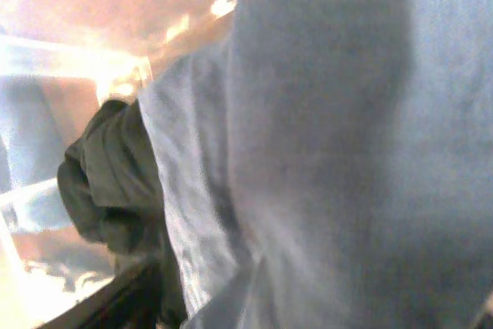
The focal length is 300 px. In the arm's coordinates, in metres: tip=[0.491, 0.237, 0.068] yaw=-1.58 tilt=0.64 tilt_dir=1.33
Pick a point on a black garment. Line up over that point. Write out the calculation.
Black garment: at (110, 188)
Spot straight below the gripper: (266, 271)
Error right in the image ≈ -0.145 m
Error up in the image ≈ -0.012 m, ignoring height (the point only appears above the landing spot because of the viewpoint)
Image right, in the arm's axes = (cos(yaw), sin(yaw)) = (cos(-1.58), sin(-1.58)) = (-0.009, -1.000)
Image up, in the arm's axes = (-sin(yaw), cos(yaw)) = (1.000, -0.009)
Move = error right · image right + error up · image up = -0.145 · (-0.009, -1.000) + (-0.012) · (1.000, -0.009) = (-0.011, 0.145) m
Goal = tip + move = (0.491, 0.237) + (-0.011, 0.145) = (0.480, 0.382) m
Length of the move = √((-0.011)² + 0.145²) = 0.145 m
Lined up before the move (within 0.02 m)? 0.145 ≥ 0.02, so no
